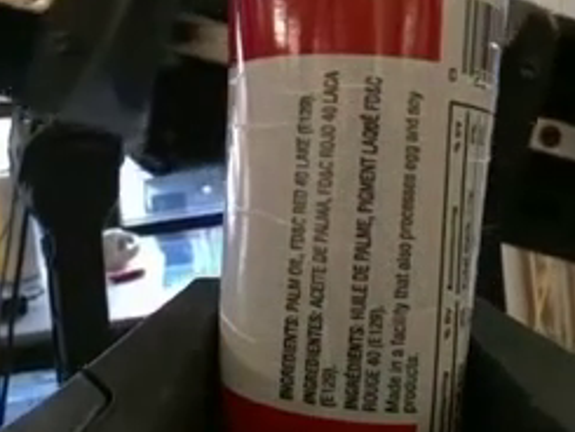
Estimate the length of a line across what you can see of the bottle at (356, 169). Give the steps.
True span ≈ 2.8 cm
Edge pixels: (229, 165), (485, 174)
Span in the image = sqrt((485 - 229)^2 + (174 - 165)^2) = 256 px
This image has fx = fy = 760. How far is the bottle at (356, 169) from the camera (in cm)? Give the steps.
Distance = focal length * true span / span in the image = 760 * 2.8 / 256 = 8.3 cm
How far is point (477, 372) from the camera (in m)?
0.08
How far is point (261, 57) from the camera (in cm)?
8.1
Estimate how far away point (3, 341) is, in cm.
107.3
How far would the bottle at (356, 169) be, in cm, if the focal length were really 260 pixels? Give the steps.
Distance = focal length * true span / span in the image = 260 * 2.8 / 256 = 2.8 cm
